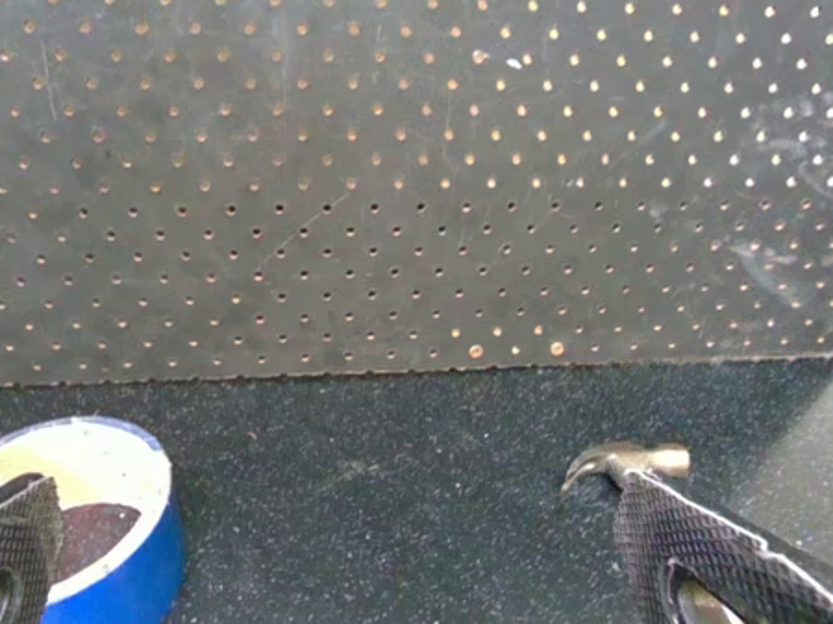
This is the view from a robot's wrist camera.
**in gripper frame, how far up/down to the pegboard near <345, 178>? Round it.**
It's 3cm down.

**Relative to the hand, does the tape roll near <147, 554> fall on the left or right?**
Should be left.

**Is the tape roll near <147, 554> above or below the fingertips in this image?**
In the image, the tape roll near <147, 554> is below the fingertips.

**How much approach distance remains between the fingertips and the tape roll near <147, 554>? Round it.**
7cm or so.

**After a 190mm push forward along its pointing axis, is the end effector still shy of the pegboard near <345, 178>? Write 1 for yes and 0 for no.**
1

